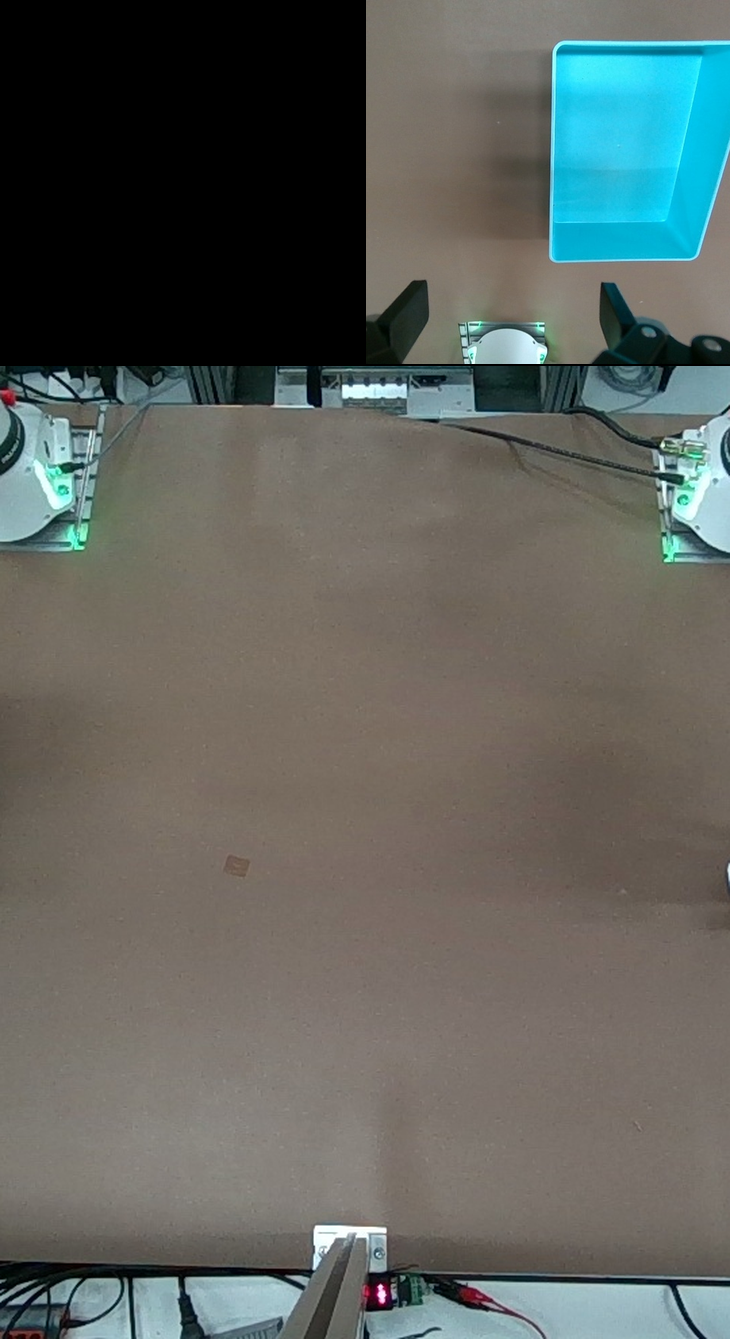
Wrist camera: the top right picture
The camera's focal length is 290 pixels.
What's the distance from the claw tips to the bin at pixel [716, 151]?
roughly 0.375 m
